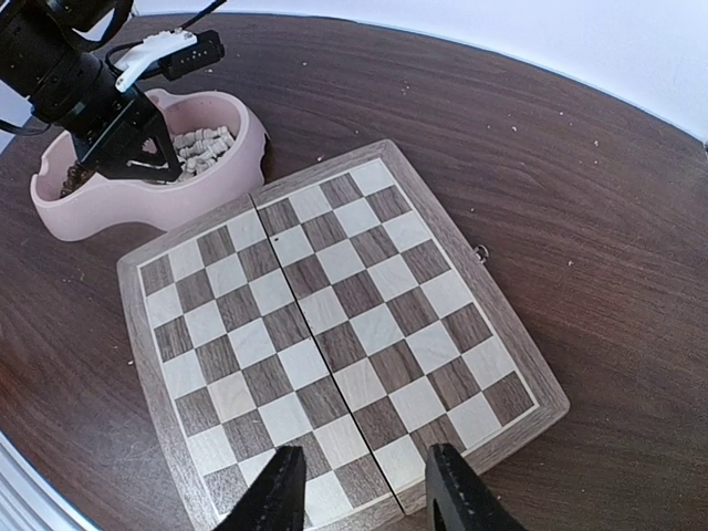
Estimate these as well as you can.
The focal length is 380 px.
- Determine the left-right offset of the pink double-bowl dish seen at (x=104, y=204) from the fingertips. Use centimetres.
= left: 26.3
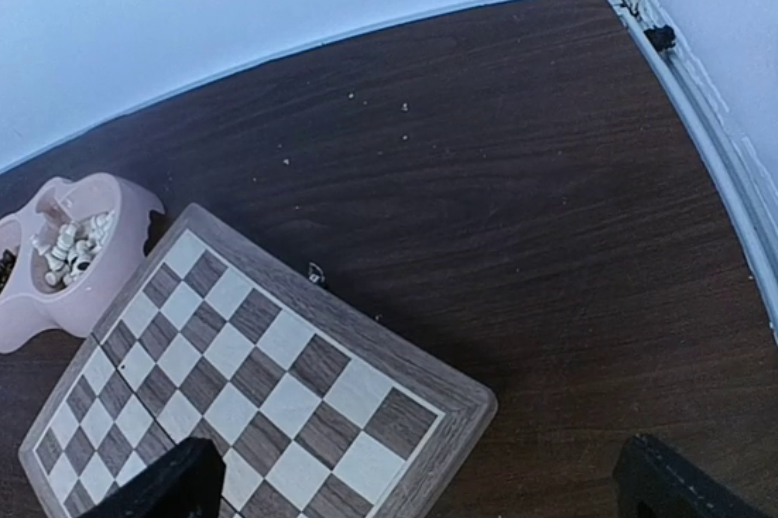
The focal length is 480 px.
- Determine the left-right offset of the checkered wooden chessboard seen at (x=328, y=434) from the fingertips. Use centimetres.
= left: 4.9
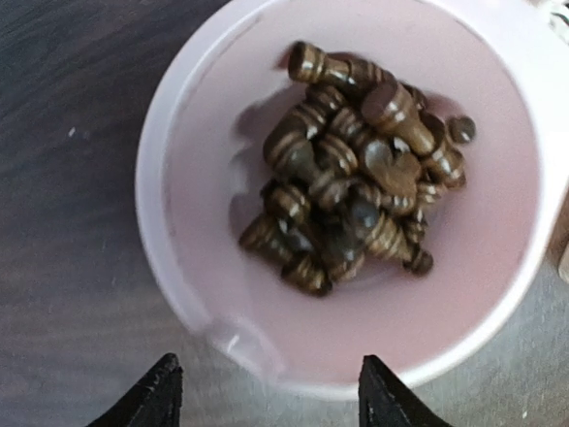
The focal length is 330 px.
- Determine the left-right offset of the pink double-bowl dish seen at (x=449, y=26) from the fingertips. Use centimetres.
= right: 5.5
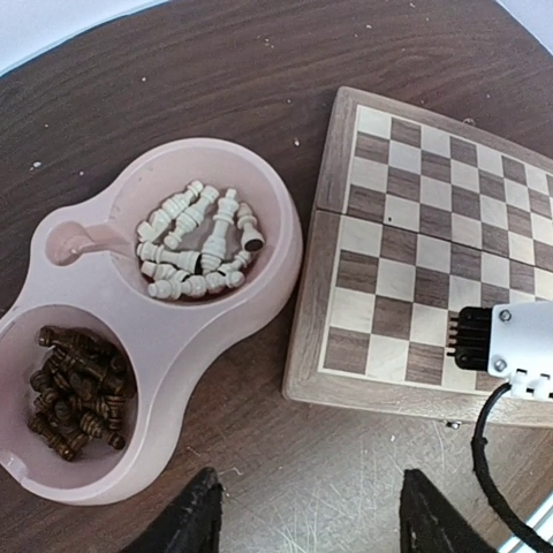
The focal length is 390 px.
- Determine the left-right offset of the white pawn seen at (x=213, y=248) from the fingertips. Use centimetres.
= left: 7.1
